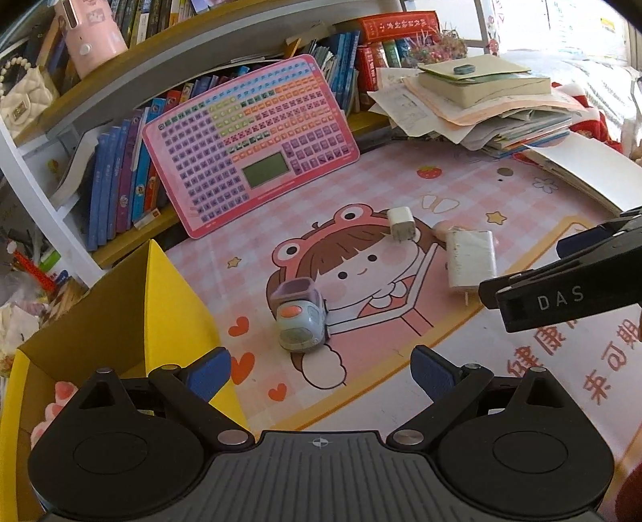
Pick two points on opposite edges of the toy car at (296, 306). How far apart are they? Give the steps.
Actual size ≈ 6.5 cm
Edge pixels: (291, 279), (306, 352)
Size in pixels = √((306 − 291)² + (352 − 279)²) = 75 px
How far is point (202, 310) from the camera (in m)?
0.286
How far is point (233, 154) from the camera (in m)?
0.431
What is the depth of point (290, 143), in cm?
44.9
